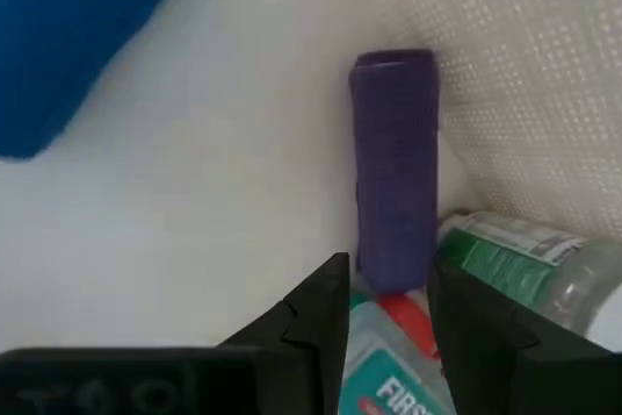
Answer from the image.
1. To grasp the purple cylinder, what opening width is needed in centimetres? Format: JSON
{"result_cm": 3.4}
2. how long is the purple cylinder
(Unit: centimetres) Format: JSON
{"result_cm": 10.3}
